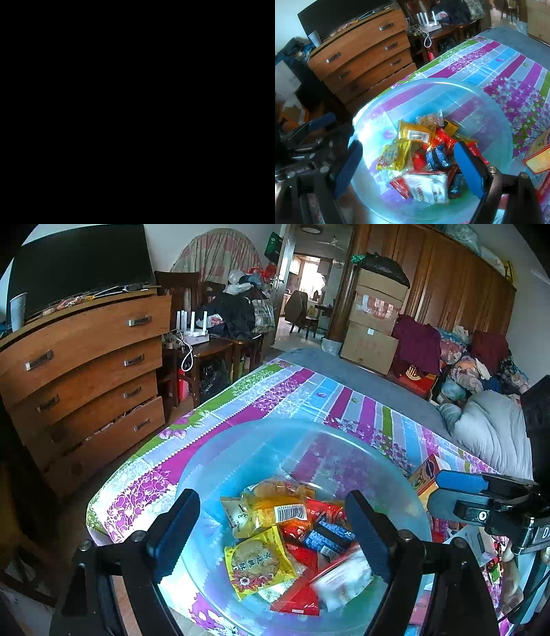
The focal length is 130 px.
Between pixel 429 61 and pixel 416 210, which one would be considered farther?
pixel 429 61

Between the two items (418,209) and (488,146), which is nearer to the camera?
(418,209)

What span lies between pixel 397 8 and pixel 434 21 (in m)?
0.440

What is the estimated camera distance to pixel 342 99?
3.385 feet

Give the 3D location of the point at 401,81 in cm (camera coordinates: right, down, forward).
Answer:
(-5.2, -14.1, 59.5)

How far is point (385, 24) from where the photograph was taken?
30.80 inches

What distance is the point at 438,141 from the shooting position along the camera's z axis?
310mm

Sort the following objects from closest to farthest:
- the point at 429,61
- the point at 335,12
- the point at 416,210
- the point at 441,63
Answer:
the point at 416,210 → the point at 441,63 → the point at 335,12 → the point at 429,61

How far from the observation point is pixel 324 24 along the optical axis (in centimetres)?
73.3

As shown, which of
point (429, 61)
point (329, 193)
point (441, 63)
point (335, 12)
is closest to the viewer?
point (329, 193)

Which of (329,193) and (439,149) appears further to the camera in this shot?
(439,149)

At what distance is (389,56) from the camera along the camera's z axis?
102.9 centimetres

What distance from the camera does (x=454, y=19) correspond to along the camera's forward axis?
46.78 inches

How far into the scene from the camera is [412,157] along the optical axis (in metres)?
0.309

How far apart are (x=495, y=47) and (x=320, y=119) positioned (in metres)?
0.865

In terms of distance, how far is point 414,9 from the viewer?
1189 mm

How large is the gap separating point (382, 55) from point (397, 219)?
1068 mm

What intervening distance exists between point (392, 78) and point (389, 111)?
82.4cm

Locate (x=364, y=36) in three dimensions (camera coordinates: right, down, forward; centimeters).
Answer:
(-33.5, -53.3, 75.9)

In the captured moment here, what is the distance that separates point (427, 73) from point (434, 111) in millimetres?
225

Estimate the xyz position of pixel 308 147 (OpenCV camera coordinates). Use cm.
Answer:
(-11.5, 4.0, 10.6)

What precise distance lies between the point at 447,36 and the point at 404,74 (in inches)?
25.46

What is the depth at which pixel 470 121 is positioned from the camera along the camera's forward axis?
14.56 inches
